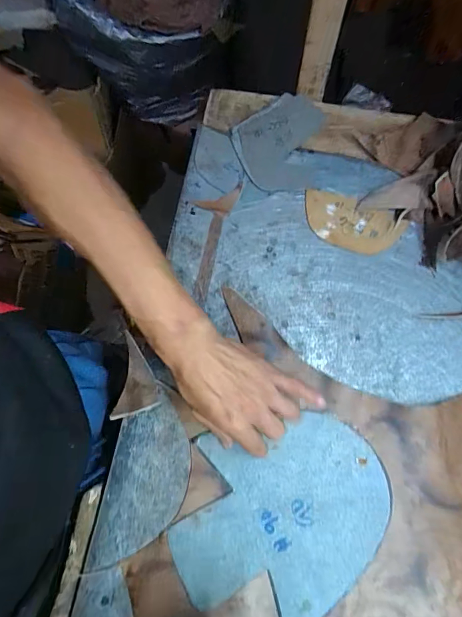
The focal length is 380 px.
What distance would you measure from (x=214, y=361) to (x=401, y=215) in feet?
1.046

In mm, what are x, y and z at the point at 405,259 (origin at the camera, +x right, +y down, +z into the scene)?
(219, -61, 471)

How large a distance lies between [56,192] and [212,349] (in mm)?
179

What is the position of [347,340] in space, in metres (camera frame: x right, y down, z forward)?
(0.138, 0.037, 0.445)

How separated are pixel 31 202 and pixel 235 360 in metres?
0.213

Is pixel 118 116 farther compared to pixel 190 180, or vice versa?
pixel 118 116

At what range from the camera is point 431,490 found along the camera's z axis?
1.278 ft

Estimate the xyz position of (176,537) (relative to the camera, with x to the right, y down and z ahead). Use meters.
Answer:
(-0.056, 0.233, 0.383)

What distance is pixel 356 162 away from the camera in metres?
0.503

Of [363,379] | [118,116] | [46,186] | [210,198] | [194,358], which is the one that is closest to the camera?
[46,186]

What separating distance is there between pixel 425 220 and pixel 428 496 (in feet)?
1.057

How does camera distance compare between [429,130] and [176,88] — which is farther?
[176,88]

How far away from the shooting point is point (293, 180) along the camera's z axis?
19.38 inches

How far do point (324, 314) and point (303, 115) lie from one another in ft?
0.913

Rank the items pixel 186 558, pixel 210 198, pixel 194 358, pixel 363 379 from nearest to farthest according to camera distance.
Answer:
pixel 194 358 → pixel 186 558 → pixel 363 379 → pixel 210 198

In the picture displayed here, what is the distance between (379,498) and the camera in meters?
0.394

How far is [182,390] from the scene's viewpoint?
346mm

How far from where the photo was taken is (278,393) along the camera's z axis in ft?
1.161

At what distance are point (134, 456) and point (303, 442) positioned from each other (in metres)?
0.182

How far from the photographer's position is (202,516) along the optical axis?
390 millimetres

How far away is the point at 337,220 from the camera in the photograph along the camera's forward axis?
482mm

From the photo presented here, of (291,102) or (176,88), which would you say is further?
(176,88)

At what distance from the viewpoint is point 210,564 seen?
1.226ft
